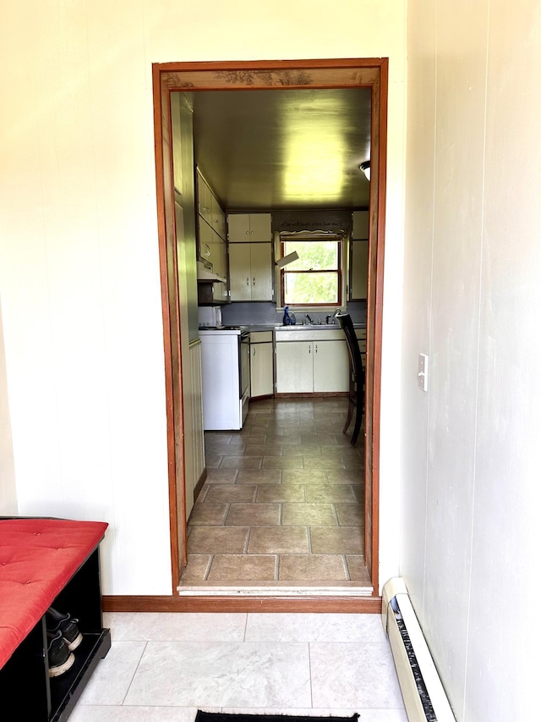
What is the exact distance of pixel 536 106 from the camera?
76 cm

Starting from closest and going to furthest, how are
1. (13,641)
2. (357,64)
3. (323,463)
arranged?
(13,641) < (357,64) < (323,463)

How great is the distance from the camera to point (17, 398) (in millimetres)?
1948

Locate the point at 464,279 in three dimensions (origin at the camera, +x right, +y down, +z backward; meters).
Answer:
(0.46, -0.19, -1.12)

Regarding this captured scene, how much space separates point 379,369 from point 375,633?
104 centimetres

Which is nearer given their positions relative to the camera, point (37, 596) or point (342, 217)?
point (37, 596)

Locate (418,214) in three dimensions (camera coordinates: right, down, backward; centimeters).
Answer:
(49, -49, -159)

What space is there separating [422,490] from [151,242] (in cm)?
134

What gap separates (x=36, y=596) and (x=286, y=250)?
581 cm

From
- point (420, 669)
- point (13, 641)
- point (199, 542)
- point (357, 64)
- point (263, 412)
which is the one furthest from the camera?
point (263, 412)

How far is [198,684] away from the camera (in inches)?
63.9

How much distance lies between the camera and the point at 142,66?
5.83 feet

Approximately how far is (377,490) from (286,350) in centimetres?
415

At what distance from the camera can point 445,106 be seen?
49.8 inches

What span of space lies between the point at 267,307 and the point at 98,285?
472 centimetres

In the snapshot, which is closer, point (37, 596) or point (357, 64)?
point (37, 596)

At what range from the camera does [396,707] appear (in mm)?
1516

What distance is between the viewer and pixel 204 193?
4.48 metres

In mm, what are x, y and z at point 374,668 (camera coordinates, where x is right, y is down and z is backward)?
(369, 1094, -1688)

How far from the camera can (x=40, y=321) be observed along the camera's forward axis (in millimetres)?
1912

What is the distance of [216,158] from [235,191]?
1.27 m

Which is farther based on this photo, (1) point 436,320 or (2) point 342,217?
(2) point 342,217

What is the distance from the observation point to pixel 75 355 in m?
1.93
